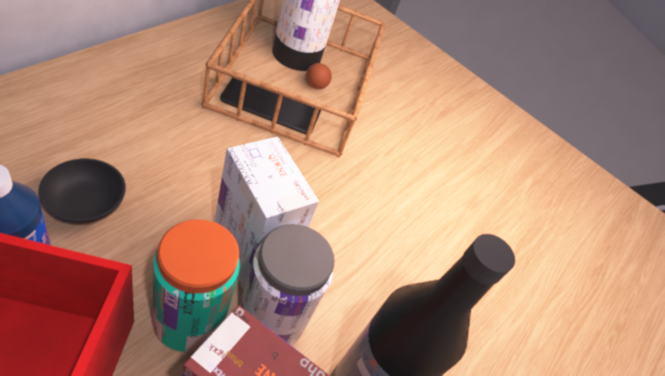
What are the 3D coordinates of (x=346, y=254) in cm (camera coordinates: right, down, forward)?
(1.8, 8.7, 68.2)

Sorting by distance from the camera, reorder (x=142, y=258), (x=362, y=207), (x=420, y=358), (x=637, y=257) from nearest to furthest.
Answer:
1. (x=420, y=358)
2. (x=142, y=258)
3. (x=362, y=207)
4. (x=637, y=257)

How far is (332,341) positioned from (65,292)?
0.286 metres

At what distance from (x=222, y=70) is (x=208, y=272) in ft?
1.168

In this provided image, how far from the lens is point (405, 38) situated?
104.8 cm

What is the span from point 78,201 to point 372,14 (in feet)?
2.300

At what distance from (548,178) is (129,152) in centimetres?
67.2

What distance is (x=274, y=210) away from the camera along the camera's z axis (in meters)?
0.502

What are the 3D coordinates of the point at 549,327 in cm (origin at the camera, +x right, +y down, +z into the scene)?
(29.0, 18.7, 69.6)

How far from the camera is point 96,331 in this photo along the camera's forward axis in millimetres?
421

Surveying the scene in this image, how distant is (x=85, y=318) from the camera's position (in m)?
0.540

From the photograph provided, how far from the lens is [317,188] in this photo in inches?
29.11

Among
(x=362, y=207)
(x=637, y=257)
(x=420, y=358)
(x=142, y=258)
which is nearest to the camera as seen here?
(x=420, y=358)

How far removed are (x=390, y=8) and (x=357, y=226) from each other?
188.7 centimetres

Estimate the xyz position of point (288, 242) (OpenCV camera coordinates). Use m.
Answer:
(-0.042, 0.052, 0.499)

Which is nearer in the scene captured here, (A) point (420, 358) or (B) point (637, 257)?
(A) point (420, 358)

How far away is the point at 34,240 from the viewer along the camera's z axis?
500 millimetres

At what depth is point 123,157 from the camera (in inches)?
26.89

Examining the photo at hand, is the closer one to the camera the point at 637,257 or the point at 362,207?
the point at 362,207

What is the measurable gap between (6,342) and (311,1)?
593 millimetres

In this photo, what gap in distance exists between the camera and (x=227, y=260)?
46.5 cm

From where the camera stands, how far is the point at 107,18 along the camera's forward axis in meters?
0.825

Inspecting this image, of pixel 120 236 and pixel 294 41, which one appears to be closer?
pixel 120 236
